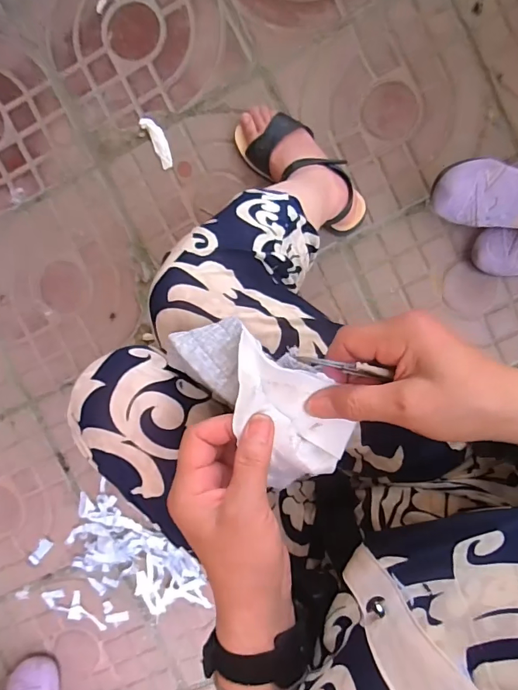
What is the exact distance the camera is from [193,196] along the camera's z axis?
30.32 inches

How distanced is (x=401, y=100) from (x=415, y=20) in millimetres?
111

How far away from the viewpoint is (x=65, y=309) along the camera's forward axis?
786 mm

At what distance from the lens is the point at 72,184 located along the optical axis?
0.791 metres

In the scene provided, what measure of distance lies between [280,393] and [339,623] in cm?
15.9

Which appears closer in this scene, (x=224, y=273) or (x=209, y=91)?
(x=224, y=273)

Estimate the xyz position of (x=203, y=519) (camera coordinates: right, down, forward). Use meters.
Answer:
(-0.033, 0.106, 0.254)

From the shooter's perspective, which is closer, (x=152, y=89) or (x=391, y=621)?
(x=391, y=621)

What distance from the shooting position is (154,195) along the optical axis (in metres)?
0.784

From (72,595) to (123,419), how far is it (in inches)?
26.52

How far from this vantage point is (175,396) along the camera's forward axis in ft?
1.105

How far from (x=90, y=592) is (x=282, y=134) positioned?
851 millimetres

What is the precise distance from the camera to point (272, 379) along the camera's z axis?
27.6cm

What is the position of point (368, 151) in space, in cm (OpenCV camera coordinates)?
(17.3, -29.1, 73.2)

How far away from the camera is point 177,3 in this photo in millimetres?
772

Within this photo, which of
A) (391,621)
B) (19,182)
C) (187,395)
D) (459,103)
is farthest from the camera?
(19,182)

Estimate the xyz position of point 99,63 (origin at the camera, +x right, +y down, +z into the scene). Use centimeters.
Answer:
(-25.5, -44.2, 79.0)

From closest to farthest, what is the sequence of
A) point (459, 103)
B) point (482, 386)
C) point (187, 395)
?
1. point (482, 386)
2. point (187, 395)
3. point (459, 103)

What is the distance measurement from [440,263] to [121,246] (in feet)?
1.725

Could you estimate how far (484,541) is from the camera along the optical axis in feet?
0.748

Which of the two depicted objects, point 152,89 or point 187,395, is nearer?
point 187,395

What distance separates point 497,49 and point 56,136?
0.699 metres

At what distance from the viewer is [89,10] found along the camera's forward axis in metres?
0.788
